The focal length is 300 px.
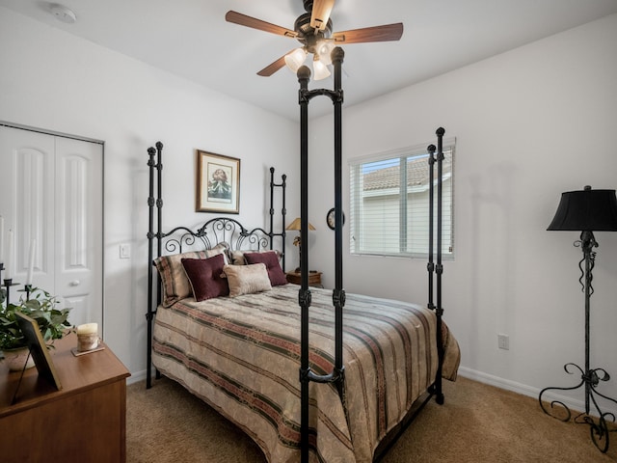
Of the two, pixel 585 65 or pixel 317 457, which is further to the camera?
pixel 585 65

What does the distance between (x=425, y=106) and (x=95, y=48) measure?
3007 millimetres

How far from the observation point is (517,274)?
2.50m

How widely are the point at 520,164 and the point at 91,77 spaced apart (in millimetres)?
3608

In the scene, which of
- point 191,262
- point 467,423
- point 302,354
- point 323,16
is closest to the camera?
point 302,354

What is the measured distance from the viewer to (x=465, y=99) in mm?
2775

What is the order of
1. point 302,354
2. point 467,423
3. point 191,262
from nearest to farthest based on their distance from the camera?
point 302,354 < point 467,423 < point 191,262

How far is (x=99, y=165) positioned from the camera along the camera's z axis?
8.14ft

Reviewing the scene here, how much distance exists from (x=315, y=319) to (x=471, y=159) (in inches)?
82.3

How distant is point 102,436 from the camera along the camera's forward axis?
1.18m

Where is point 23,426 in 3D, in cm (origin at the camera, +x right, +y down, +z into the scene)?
(-99, 68, 102)

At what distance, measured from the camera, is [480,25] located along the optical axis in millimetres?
2215

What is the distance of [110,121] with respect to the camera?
250 cm

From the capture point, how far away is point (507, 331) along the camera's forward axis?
2543 millimetres

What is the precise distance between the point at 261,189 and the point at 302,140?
98.3 inches

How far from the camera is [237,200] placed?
11.2 feet

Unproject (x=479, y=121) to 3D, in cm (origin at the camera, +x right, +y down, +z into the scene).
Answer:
(156, -101, 269)

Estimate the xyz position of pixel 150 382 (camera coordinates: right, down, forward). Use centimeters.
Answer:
(-135, 130, 254)

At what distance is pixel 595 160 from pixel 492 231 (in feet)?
2.76

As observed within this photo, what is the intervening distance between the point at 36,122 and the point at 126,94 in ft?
2.37

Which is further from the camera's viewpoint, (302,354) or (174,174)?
(174,174)

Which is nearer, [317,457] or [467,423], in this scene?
[317,457]

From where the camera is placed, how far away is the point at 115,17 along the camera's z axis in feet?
6.99
